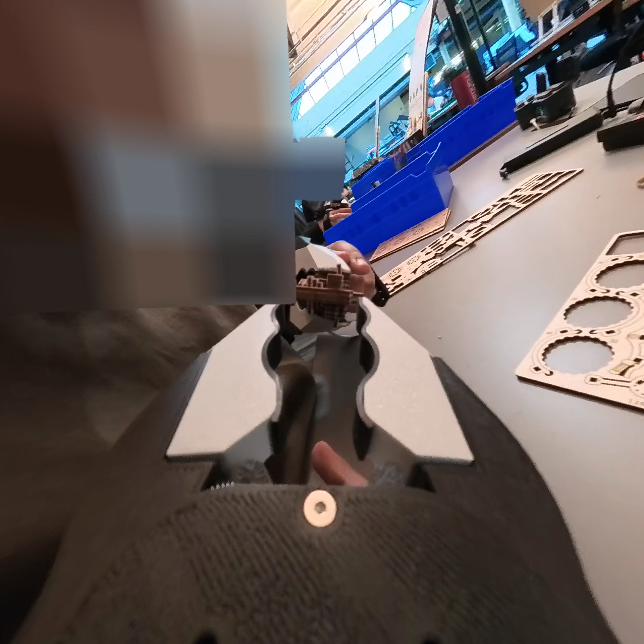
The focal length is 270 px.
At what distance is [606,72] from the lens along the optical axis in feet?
6.182

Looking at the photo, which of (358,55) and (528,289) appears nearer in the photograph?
(528,289)

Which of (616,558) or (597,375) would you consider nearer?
(616,558)

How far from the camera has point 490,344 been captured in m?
0.225

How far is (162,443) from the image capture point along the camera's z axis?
0.065 m

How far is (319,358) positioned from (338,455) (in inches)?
6.94

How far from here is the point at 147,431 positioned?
0.067 meters

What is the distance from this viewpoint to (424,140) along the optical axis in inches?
37.00

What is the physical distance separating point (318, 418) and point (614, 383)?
0.226 meters

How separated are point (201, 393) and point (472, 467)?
7.1 centimetres

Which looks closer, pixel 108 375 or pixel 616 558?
pixel 616 558

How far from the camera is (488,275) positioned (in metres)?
0.301

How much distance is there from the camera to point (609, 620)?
3.80 inches

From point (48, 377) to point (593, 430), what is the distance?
33.3 centimetres

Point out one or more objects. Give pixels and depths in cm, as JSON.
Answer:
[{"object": "long fretted wooden strip", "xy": [477, 222], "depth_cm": 41.6}]

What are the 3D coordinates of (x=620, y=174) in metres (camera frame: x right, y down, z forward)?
(0.325, -0.161, 0.295)

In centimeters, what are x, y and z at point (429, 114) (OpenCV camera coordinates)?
(175.6, -338.3, 441.4)

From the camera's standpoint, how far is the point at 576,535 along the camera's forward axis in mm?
116
